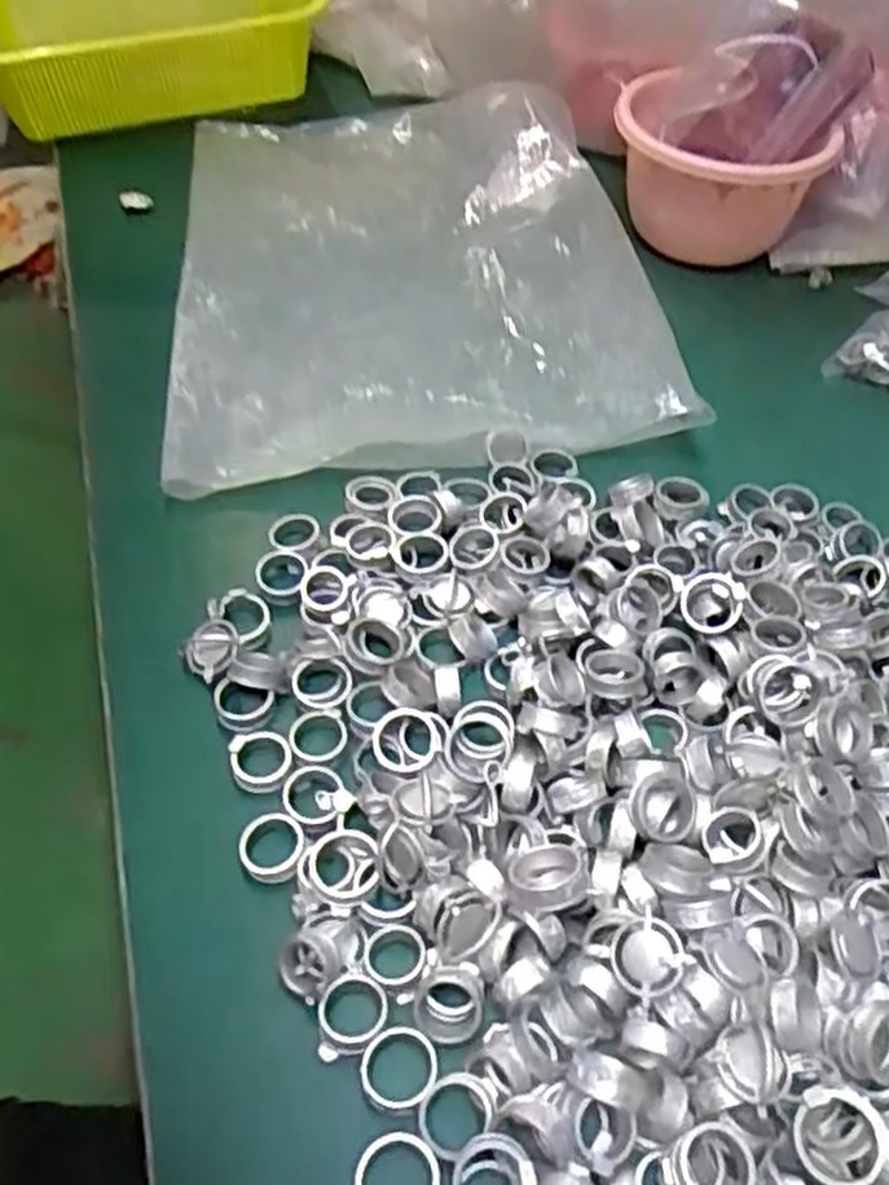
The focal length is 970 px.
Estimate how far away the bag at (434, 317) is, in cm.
62.4
